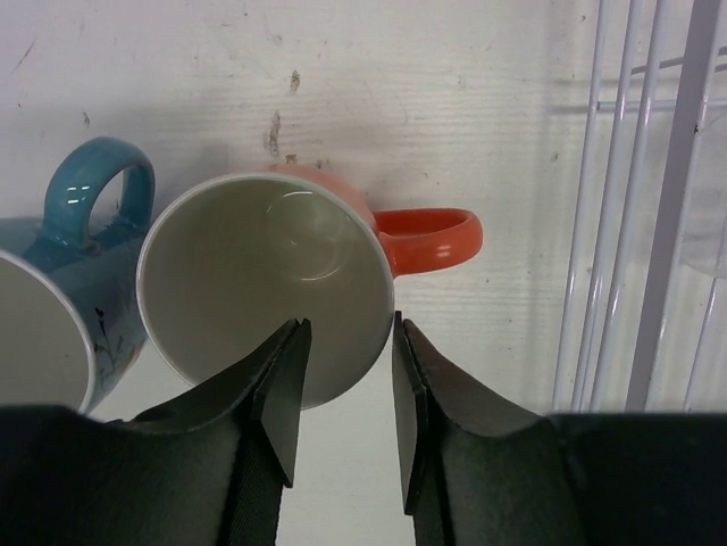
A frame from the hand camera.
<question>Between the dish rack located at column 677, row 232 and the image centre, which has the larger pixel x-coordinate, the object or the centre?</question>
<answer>the object</answer>
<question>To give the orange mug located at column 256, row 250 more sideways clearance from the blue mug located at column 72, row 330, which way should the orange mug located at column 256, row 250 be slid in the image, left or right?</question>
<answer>right</answer>
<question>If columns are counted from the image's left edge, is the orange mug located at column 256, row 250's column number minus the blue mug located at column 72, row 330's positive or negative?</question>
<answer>positive</answer>
